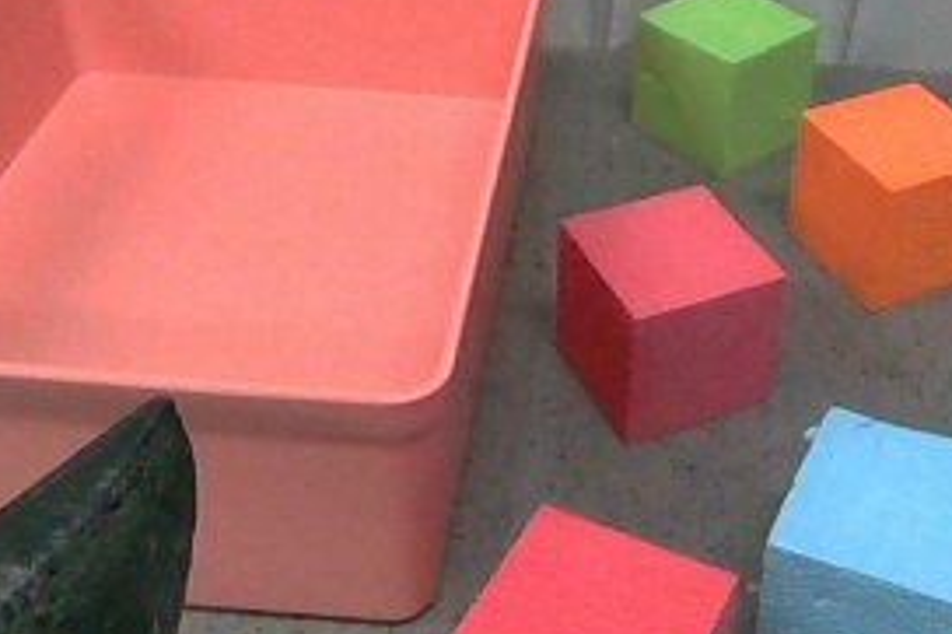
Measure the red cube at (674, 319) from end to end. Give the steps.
Physical size ~ 8.1 cm
Edges: (645, 202), (700, 423)
Size in pixels = sqrt((700 - 645)**2 + (423 - 202)**2) = 228 px
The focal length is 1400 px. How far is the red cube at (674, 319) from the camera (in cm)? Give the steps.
Distance from the camera = focal length * physical size / size in pixels = 1400 * 8.1 / 228 = 49.7 cm
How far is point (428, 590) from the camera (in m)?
0.421
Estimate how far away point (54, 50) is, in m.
0.649
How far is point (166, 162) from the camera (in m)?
0.615
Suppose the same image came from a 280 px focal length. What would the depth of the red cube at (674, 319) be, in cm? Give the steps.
Distance from the camera = focal length * physical size / size in pixels = 280 * 8.1 / 228 = 9.9 cm
